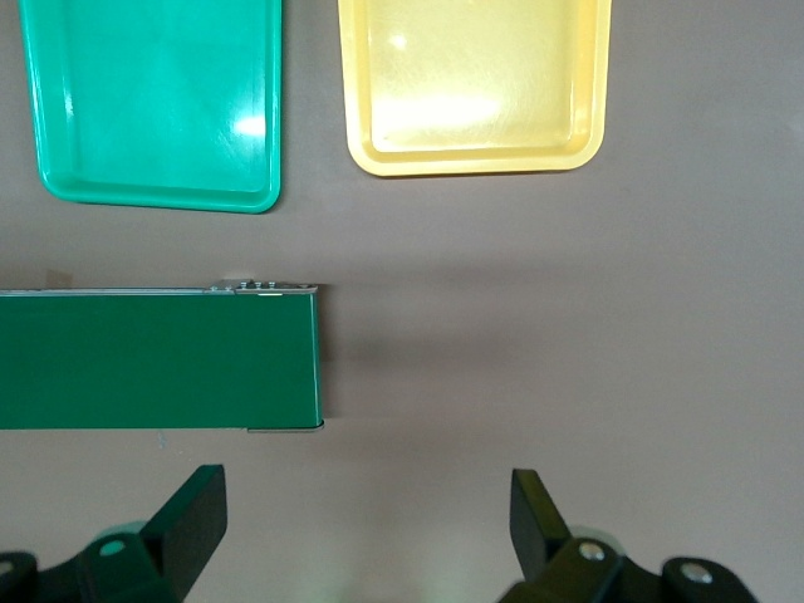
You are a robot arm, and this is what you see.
Is the fingertip distance to the dark green conveyor belt located at (157, 358) shorter than 62 cm? Answer yes or no. -> yes
